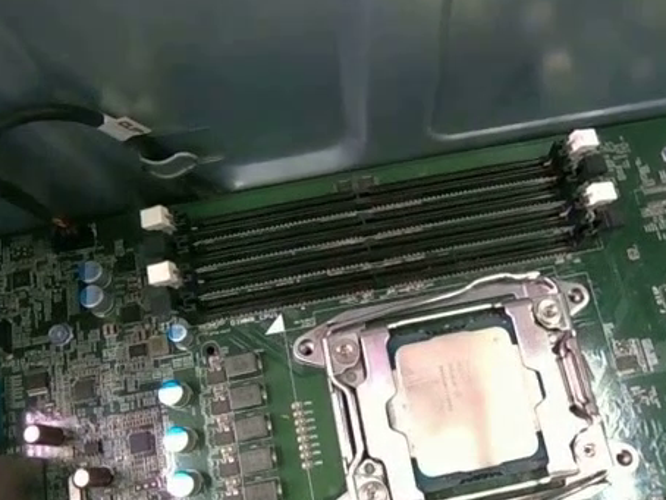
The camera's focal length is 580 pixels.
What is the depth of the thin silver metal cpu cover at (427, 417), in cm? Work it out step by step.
Physical size ≈ 8.3 cm
Edges: (339, 440), (587, 377)
Size in the image = sqrt((587 - 339)^2 + (440 - 377)^2) = 256 px
Distance = focal length * physical size / size in the image = 580 * 8.3 / 256 = 18.8 cm
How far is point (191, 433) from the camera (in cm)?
18.5
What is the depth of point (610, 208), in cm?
21.0
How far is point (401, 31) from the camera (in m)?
0.156
